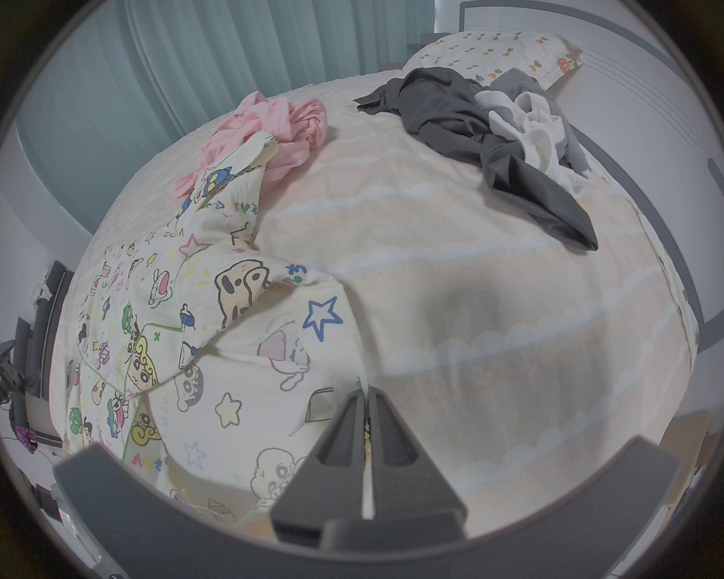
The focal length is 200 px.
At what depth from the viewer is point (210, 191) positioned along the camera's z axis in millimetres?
144

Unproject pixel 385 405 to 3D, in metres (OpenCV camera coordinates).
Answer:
(0.010, 0.047, 0.071)

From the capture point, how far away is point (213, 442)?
0.298ft

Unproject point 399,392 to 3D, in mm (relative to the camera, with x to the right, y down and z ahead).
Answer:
(22, 59, 104)

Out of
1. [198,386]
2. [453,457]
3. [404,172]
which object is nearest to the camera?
[453,457]

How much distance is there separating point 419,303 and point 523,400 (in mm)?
94

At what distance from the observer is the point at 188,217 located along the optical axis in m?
0.151

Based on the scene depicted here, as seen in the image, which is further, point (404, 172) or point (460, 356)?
point (404, 172)

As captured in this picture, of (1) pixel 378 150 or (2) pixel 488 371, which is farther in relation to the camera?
(1) pixel 378 150

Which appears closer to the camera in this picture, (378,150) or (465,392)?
(465,392)

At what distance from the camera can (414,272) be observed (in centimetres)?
13.7

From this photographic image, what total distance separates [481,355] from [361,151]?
0.263 m

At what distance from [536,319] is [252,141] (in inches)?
11.95

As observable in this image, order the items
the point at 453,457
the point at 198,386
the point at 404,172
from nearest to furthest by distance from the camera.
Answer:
the point at 453,457, the point at 198,386, the point at 404,172

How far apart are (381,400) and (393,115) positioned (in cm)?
42.2

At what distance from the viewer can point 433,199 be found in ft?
0.557

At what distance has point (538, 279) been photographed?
124mm

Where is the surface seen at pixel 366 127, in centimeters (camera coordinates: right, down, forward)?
(0.9, -27.1, 26.7)

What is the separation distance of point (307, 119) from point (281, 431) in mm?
331

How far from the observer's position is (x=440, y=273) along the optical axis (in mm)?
134

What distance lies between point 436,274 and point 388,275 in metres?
0.035

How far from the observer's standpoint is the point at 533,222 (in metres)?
0.148

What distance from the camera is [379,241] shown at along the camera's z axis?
0.498ft
